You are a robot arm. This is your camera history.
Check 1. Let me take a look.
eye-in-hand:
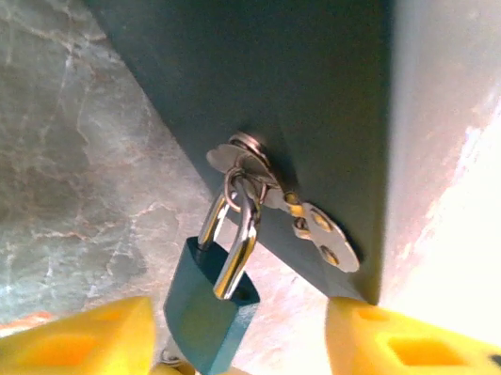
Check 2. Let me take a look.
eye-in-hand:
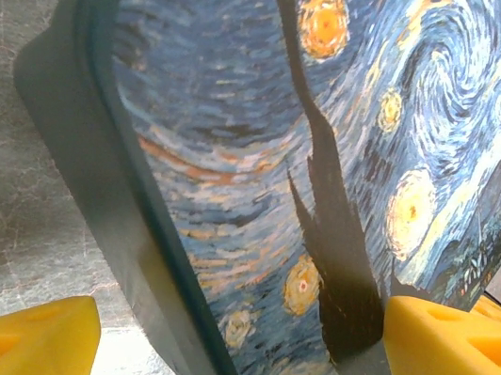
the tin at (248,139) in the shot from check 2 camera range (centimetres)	5.5
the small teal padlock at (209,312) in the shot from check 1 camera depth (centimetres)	9.1
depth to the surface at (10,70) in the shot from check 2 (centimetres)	9.5
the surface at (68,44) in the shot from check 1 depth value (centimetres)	7.9
